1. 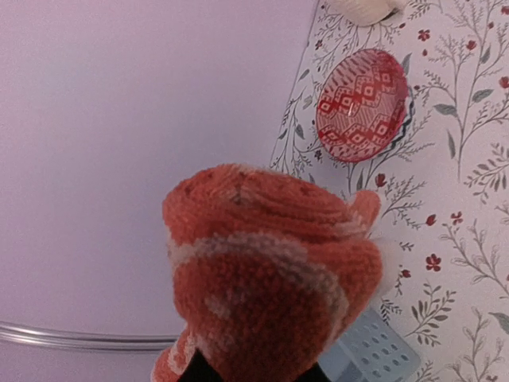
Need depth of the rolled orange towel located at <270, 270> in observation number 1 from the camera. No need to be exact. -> From where the picture was taken, the rolled orange towel located at <270, 270> in observation number 1 is about 6 cm away.
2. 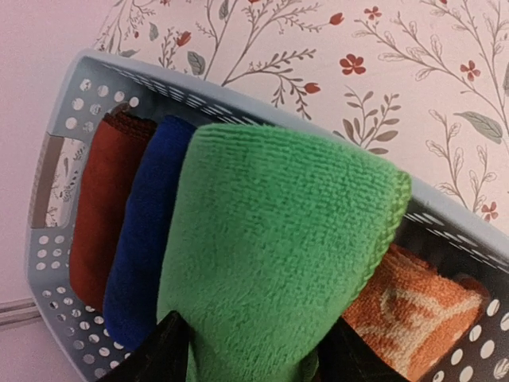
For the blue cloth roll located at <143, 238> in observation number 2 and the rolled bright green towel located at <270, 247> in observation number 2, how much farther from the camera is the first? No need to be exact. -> Measured from the camera, the blue cloth roll located at <143, 238> in observation number 2 sits behind the rolled bright green towel located at <270, 247> in observation number 2 by 6 cm.
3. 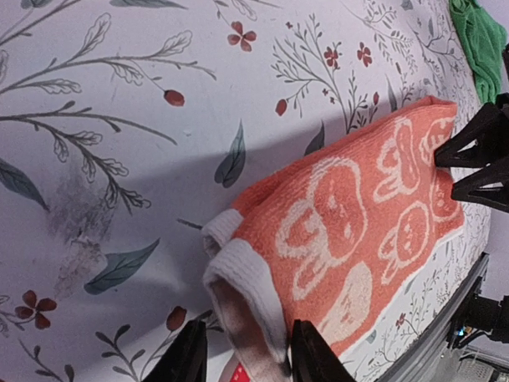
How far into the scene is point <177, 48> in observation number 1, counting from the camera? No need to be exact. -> Measured from the camera, point <177, 48> in observation number 1 is 35 cm away.
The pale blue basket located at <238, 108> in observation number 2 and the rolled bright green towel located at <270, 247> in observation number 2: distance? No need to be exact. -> In the real scene, the pale blue basket located at <238, 108> in observation number 2 and the rolled bright green towel located at <270, 247> in observation number 2 are separated by 5 cm, point to point.
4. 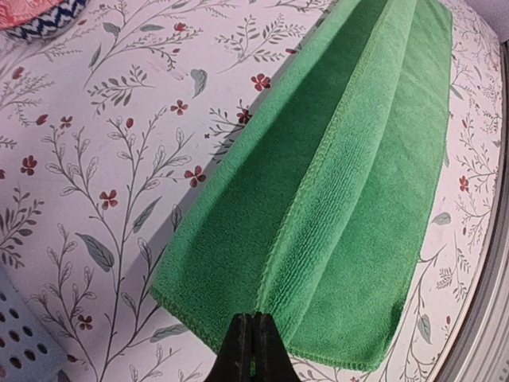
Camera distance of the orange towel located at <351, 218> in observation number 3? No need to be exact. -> Relative to the camera, the orange towel located at <351, 218> in observation number 3 sits at a depth of 13 cm.
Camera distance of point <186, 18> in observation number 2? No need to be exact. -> The distance from the camera to point <186, 18> in observation number 2 is 22 cm.
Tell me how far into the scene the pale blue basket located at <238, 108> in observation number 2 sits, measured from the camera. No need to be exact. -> Along the camera's viewing axis, the pale blue basket located at <238, 108> in observation number 2 is 9 cm out.
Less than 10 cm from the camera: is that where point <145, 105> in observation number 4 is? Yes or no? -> No
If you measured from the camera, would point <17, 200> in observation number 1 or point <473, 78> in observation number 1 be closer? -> Weighing point <17, 200> in observation number 1 against point <473, 78> in observation number 1 for camera distance, the nearer is point <473, 78> in observation number 1.
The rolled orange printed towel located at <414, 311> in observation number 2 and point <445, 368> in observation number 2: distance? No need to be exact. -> The Euclidean distance from the rolled orange printed towel located at <414, 311> in observation number 2 to point <445, 368> in observation number 2 measures 5 cm.
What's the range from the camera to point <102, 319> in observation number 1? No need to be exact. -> From the lens, point <102, 319> in observation number 1 is about 45 cm away.
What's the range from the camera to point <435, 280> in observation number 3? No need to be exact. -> Point <435, 280> in observation number 3 sits 27 cm from the camera.
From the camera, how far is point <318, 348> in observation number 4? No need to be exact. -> From where the picture was taken, point <318, 348> in observation number 4 is about 16 cm away.
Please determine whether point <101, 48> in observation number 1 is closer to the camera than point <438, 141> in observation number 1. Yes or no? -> No
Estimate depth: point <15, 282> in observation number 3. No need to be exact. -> Point <15, 282> in observation number 3 is at a depth of 7 cm.
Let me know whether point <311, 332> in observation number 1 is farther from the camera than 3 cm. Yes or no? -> Yes
